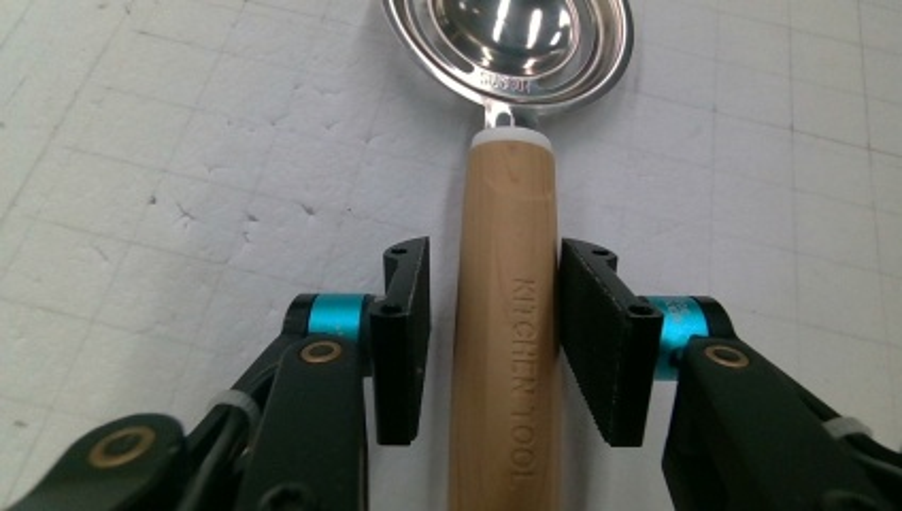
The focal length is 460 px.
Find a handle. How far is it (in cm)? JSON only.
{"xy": [505, 384], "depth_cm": 7.8}
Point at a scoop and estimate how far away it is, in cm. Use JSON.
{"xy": [530, 56], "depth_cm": 12.0}
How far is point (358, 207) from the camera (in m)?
0.119
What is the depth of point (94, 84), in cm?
12.5
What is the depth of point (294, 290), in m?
0.111
